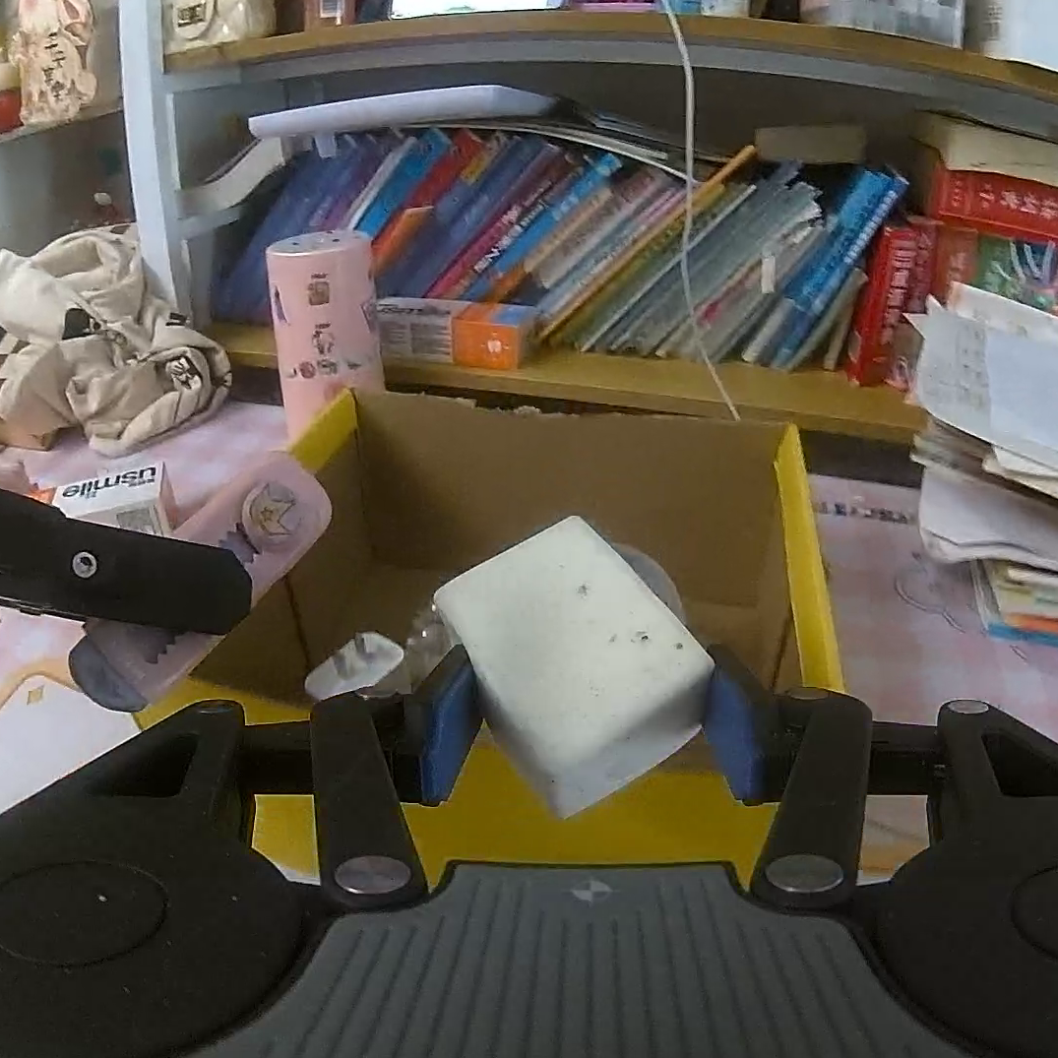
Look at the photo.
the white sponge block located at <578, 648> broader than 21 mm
Yes
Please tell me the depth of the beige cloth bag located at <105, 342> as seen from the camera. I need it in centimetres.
56.5 cm
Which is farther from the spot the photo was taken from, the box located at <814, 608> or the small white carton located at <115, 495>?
The small white carton
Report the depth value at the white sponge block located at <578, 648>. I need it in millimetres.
135 mm
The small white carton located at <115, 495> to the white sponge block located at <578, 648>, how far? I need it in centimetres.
43.5 cm
